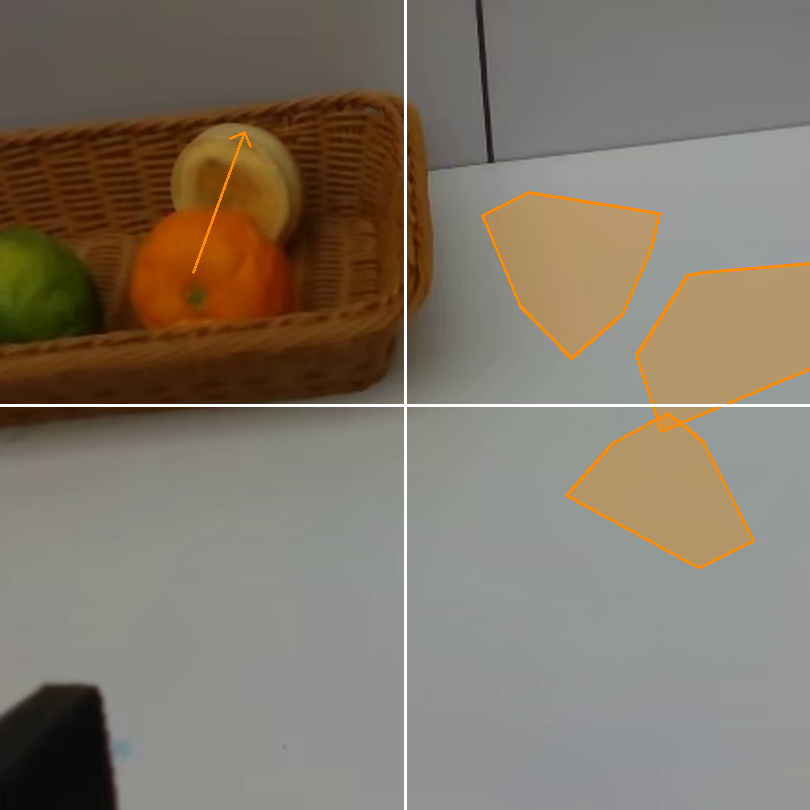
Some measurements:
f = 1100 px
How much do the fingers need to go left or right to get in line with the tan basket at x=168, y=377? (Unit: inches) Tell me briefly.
About 5.6 inches left, I think.
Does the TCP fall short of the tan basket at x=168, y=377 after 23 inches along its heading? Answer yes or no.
No
